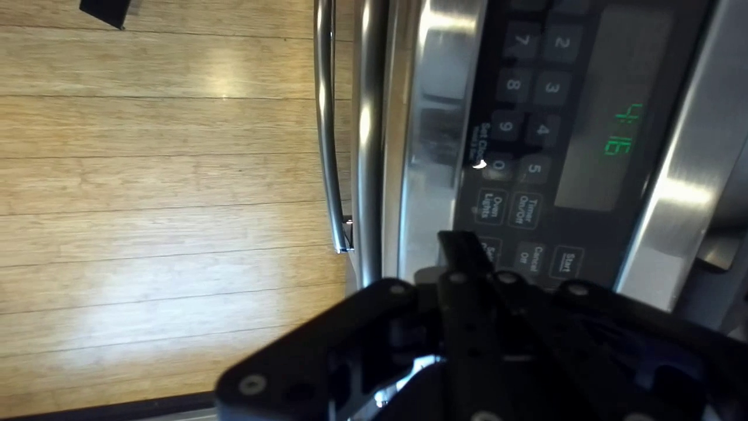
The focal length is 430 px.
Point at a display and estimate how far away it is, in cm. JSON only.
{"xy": [634, 27], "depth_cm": 18.0}
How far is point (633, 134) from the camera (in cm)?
19.9
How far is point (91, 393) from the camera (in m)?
1.298
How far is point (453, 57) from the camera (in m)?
0.186
